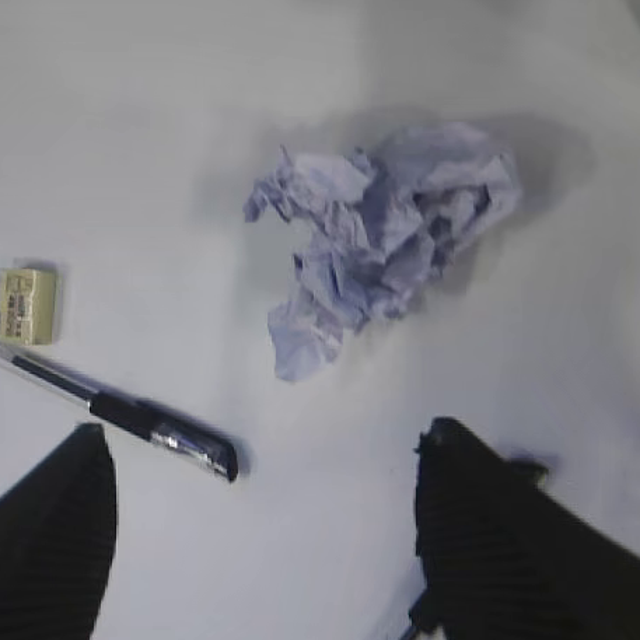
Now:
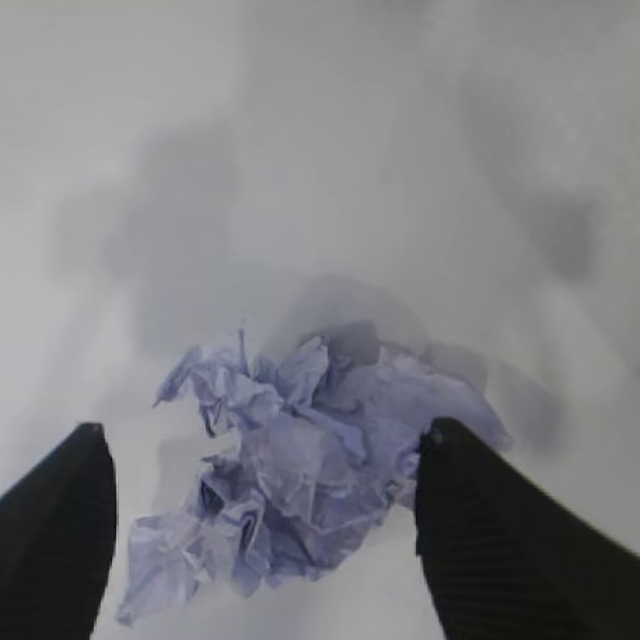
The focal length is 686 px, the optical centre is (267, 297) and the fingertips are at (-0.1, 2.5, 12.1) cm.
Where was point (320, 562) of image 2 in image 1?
[402, 291]
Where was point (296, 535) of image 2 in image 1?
[381, 283]
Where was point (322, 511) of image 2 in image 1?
[373, 234]
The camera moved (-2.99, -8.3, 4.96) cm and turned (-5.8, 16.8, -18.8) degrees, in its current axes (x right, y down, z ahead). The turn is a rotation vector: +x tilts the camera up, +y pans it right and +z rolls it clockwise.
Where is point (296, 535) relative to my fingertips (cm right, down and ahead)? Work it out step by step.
Match in image 1: (381, 283)
Lens distortion: small
Corrected for the turn = (381, 283) rotated by (5.8, -16.8, 18.8) degrees = (192, 219)
Shift in y = 219 − 535 = -316 px
Pixels from centre = 219 − 297 = -78 px
Depth = (focal length × move down − pixels from centre × move ahead) / shift = (686 × (-8.3) − (-78) × 4.96) / (-316) = (-5693.8 − (-386.88)) / (-316) = -5306.92 / (-316) = 16.8 cm
Right of the camera = (x − centre x) × depth / focal length = (296 − 267) × 16.8 / 686 = 0.7 cm
Down from the camera = (y − centre y) × depth / focal length = (535 − 297) × 16.8 / 686 = 5.8 cm
From the fingertips = (right, down, depth) − fingertips = (0.7, 5.8, 16.8) − (-0.1, 2.5, 12.1) = (0.8, 3.3, 4.7) cm
Between the fingers? no
